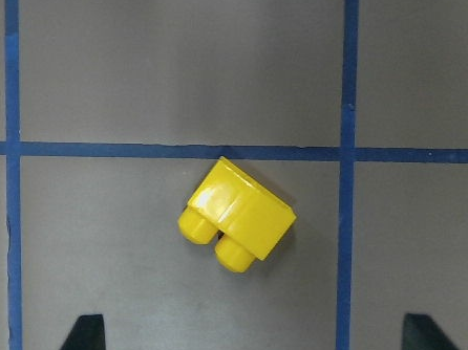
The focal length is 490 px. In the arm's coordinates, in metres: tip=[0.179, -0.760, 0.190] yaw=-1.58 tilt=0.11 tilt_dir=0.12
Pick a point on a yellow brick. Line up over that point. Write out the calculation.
Yellow brick: at (237, 217)
Going straight down, the gripper lands at: (243, 233)
Offset right in the picture ≈ -0.004 m
Offset up in the picture ≈ 0.011 m
Picture right, in the arm's axes = (cos(yaw), sin(yaw)) = (cos(-1.58), sin(-1.58)) = (-0.009, -1.000)
Picture up, in the arm's axes = (-sin(yaw), cos(yaw)) = (1.000, -0.009)
Move = offset right * picture right + offset up * picture up = -0.004 * (-0.009, -1.000) + 0.011 * (1.000, -0.009) = (0.011, 0.004) m
New position = tip + move = (0.179, -0.760) + (0.011, 0.004) = (0.190, -0.756) m
Length of the move = sqrt(0.011^2 + 0.004^2) = 0.012 m
Lined up before moving (within 0.02 m)? 0.012 < 0.02, so yes
